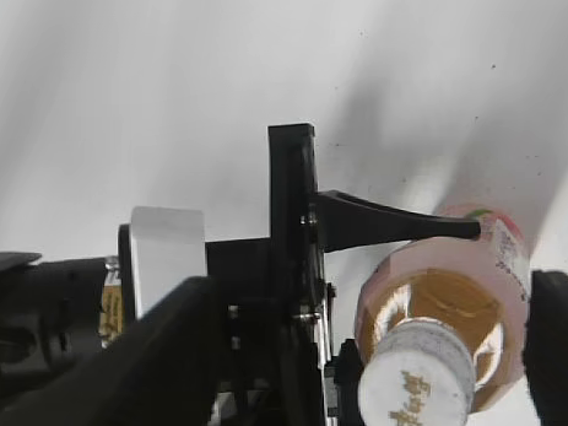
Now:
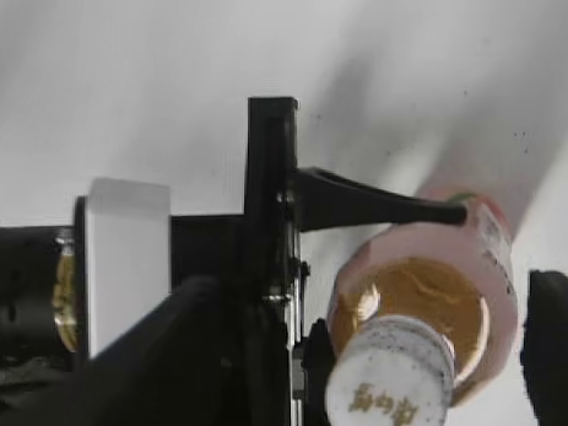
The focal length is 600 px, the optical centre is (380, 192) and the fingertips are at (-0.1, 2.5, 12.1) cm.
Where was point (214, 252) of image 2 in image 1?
[243, 273]
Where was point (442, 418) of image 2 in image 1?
[465, 417]
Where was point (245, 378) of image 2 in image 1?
[282, 398]
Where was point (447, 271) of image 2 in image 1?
[463, 281]
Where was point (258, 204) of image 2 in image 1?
[283, 227]
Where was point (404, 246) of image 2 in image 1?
[421, 258]
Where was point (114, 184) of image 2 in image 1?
[152, 212]
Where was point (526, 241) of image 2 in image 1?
[543, 253]
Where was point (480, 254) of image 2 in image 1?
[493, 265]
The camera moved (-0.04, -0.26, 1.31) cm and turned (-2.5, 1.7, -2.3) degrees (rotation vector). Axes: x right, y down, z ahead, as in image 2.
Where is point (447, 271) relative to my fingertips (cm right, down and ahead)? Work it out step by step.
In image 1: (463, 281)
Lens distortion: small
Corrected for the turn = (463, 281) rotated by (2.5, -1.7, 2.3) degrees = (441, 257)
Shift in y = 257 - 271 = -14 px
Pixels from centre = 257 - 192 = 65 px
Depth = (focal length × move down - pixels from centre × move ahead) / shift = (600 × (-0.26) - 65 × 1.31) / (-14) = (-156 - 85.15) / (-14) = -241.15 / (-14) = 17.2 cm
Right of the camera = (x - centre x) × depth / focal length = (447 - 380) × 17.2 / 600 = 1.9 cm
Down from the camera = (y - centre y) × depth / focal length = (271 - 192) × 17.2 / 600 = 2.3 cm
From the fingertips = (right, down, depth) - fingertips = (1.9, 2.3, 17.2) - (-0.1, 2.5, 12.1) = (2.0, -0.2, 5.1) cm
Between the fingers? no
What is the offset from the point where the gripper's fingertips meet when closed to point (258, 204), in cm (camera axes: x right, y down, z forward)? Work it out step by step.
In image 1: (283, 227)
Lens distortion: small
Corrected for the turn = (283, 227) rotated by (2.5, -1.7, 2.3) degrees = (264, 197)
Shift in y = 197 - 204 = -7 px, too small to triangulate
Depth by eye ≈ 23.2 cm
Right of the camera = (x - centre x) × depth / focal length = (258 - 380) × 23.2 / 600 = -4.7 cm
Down from the camera = (y - centre y) × depth / focal length = (204 - 192) × 23.2 / 600 = 0.5 cm
From the fingertips = (right, down, depth) - fingertips = (-4.7, 0.5, 23.2) - (-0.1, 2.5, 12.1) = (-4.6, -2.0, 11.1) cm
Between the fingers? no
